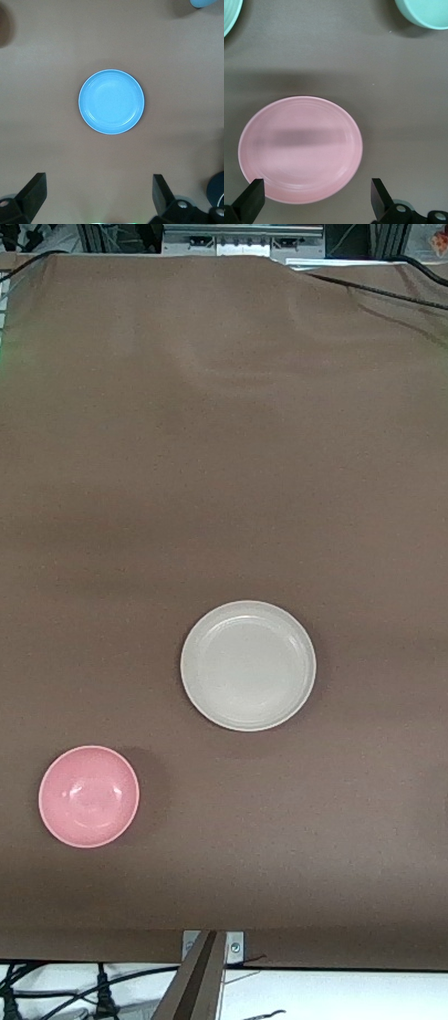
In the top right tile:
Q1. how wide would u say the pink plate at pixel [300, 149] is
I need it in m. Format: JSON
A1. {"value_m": 0.198}

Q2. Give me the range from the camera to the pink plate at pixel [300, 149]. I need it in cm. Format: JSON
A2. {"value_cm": 31.5}

